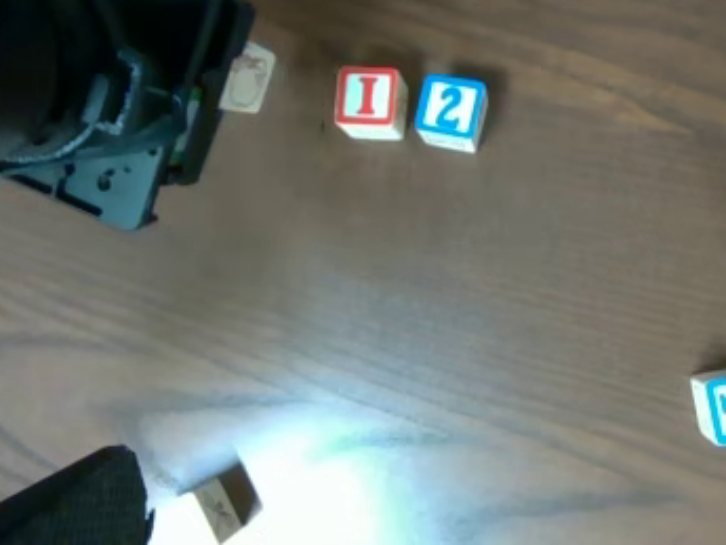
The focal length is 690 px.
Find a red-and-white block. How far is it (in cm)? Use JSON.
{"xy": [369, 110], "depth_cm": 34.0}
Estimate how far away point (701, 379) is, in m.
0.321
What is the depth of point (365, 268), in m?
0.364
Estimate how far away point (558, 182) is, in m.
0.358
